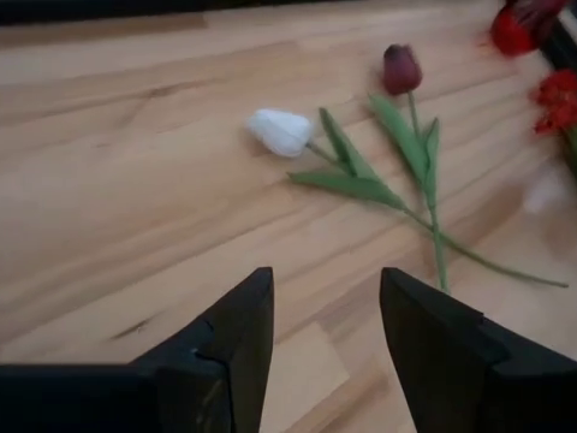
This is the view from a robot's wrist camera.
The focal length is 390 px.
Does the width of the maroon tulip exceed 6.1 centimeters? no
